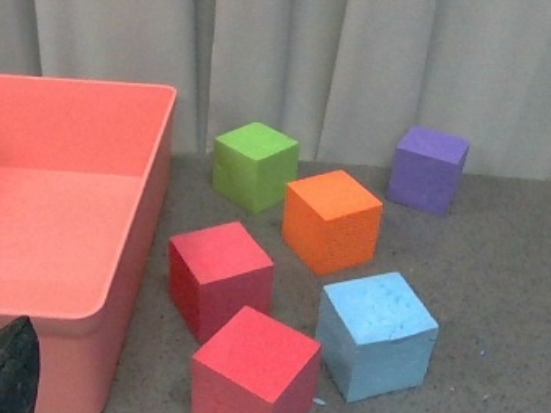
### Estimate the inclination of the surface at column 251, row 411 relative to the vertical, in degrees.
~1 degree

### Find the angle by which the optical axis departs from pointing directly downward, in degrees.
~58 degrees

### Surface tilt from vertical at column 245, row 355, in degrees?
~90 degrees

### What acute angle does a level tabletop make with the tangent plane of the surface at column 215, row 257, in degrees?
~0 degrees

